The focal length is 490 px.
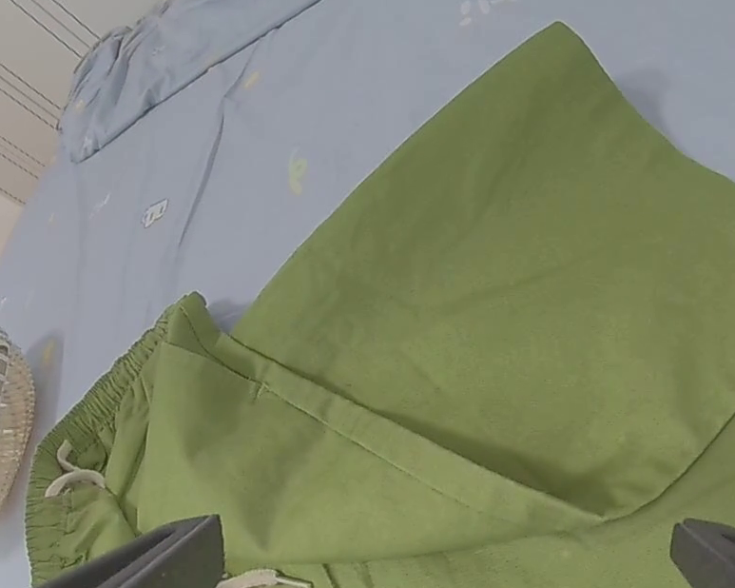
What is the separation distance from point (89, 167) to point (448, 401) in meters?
0.899

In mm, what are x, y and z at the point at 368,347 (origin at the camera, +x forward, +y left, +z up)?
(245, 0, -27)

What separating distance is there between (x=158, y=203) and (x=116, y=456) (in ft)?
1.013

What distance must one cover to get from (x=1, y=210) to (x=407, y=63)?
2.578m

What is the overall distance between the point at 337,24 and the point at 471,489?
48.9cm

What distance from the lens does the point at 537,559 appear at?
162mm

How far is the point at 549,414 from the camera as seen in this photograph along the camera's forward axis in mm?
177

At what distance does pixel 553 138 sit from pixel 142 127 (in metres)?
0.729

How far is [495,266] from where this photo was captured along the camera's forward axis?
0.228 metres

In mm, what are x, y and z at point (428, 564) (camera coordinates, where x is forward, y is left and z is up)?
(187, -23, -111)

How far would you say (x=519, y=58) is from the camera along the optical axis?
8.36 inches

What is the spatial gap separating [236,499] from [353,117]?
28.5 cm

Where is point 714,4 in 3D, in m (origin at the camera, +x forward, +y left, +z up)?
(0.223, -0.202, 0.175)

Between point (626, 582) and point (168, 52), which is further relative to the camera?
point (168, 52)

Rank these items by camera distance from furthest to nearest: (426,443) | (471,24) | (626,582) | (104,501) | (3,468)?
(3,468)
(471,24)
(104,501)
(426,443)
(626,582)

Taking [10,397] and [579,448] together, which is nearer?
[579,448]

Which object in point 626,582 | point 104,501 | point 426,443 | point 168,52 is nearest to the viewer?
point 626,582

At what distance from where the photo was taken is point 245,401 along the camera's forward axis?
0.251 metres

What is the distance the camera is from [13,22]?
3.990ft

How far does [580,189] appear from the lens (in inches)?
8.67

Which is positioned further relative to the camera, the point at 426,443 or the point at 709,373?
the point at 426,443

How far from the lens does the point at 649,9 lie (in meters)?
0.250

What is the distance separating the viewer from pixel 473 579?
17.3 centimetres
